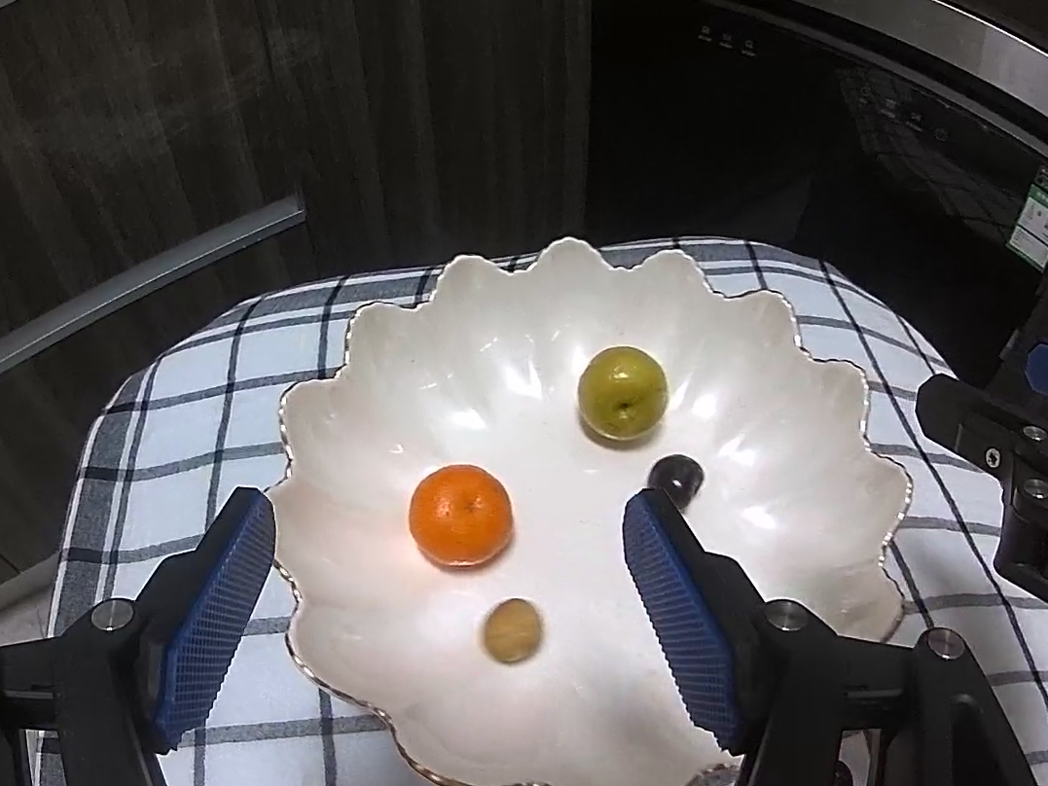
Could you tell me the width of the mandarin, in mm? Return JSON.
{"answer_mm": 46}
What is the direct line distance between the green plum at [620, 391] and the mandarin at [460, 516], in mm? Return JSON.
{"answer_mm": 100}
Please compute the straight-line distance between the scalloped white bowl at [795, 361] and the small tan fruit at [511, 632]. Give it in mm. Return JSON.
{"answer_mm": 195}
